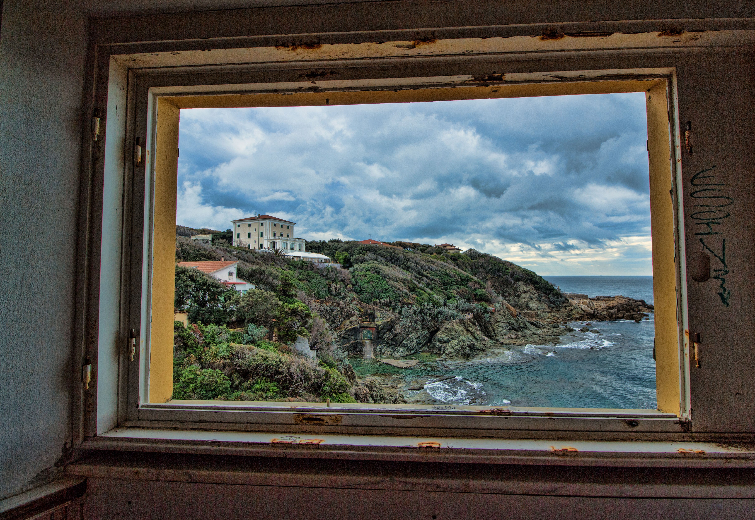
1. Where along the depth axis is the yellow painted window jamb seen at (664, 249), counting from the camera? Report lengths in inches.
31.7 inches
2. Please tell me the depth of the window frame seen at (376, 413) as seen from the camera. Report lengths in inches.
30.1 inches
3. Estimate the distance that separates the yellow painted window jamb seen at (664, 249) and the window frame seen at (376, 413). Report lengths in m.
0.742 metres
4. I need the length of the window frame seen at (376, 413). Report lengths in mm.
1200 millimetres
